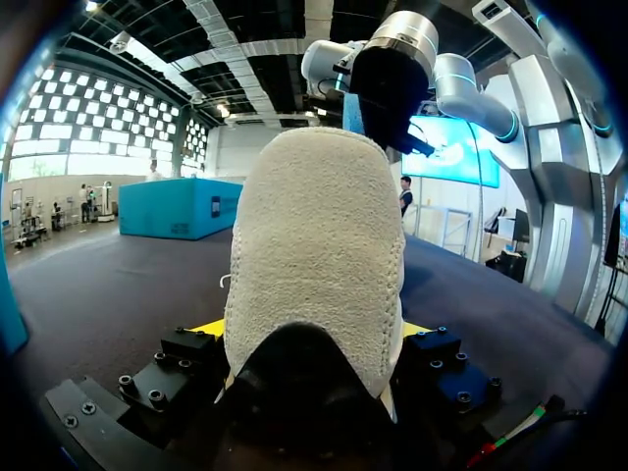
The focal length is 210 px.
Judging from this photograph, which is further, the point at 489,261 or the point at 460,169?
the point at 489,261

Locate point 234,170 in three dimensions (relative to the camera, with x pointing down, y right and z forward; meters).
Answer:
(-2.491, -2.779, 6.718)

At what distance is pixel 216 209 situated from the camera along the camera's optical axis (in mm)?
501

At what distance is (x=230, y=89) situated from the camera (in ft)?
14.75

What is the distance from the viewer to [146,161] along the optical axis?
4.21 m

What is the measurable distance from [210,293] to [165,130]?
7.15m

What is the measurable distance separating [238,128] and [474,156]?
7.42m

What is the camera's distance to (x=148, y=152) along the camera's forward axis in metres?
4.19

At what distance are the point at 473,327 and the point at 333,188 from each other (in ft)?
0.65

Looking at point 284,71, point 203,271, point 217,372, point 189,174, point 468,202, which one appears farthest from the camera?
point 189,174

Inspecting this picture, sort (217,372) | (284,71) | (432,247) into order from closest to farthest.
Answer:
1. (217,372)
2. (432,247)
3. (284,71)

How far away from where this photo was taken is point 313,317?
0.06 meters

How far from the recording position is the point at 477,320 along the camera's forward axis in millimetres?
153

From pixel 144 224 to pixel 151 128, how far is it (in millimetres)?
6426

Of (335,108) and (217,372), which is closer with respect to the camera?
(217,372)

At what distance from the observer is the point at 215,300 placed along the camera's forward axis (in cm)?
18.3

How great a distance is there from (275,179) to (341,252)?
0.101ft

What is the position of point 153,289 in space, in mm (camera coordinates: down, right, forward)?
(55, -176, 176)

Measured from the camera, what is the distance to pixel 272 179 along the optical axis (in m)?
0.06

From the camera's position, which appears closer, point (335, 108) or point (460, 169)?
point (335, 108)

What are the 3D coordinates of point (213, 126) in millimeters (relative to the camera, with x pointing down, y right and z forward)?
(-4310, -3727, 6327)

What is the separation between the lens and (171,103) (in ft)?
14.29

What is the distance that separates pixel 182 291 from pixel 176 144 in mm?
7108
